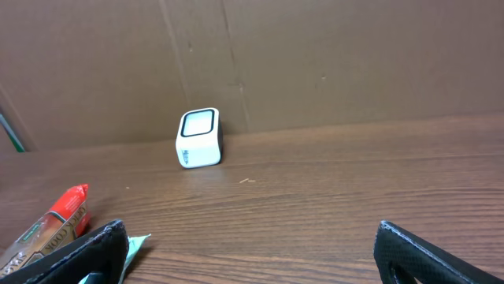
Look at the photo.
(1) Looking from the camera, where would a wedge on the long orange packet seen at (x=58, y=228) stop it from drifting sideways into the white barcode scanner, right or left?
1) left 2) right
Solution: 2
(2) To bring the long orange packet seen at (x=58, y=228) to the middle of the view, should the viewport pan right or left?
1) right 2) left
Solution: 2
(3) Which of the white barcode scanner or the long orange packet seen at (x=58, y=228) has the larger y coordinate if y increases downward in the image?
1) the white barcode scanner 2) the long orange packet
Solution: 2
